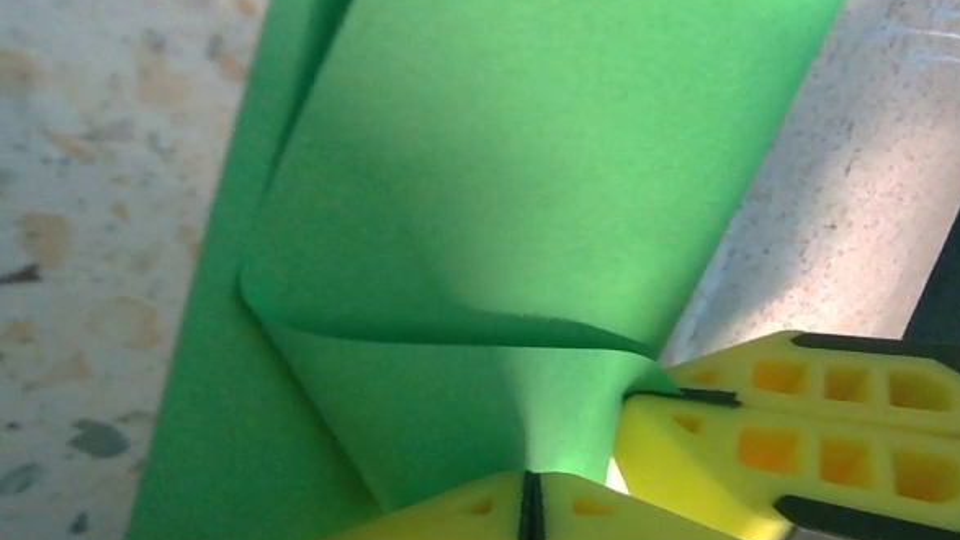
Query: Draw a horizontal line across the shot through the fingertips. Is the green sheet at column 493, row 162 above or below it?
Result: above
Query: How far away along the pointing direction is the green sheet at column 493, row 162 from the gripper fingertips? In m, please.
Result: 0.008 m
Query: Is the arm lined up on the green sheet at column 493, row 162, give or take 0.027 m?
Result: no
